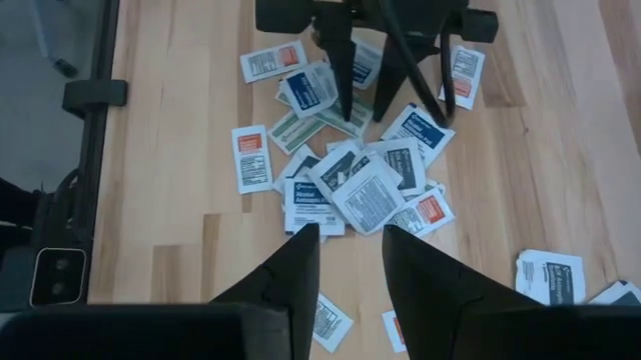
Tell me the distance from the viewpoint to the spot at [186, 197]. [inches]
Around 11.5 inches.
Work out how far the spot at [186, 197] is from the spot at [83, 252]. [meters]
I get 0.093 meters.
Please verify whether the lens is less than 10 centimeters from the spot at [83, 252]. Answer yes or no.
No
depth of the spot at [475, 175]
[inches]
I'd say 11.4 inches.
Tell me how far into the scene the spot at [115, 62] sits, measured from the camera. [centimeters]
Approximately 32.5 centimeters.
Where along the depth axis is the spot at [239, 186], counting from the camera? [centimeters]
Roughly 29.3 centimeters from the viewpoint.
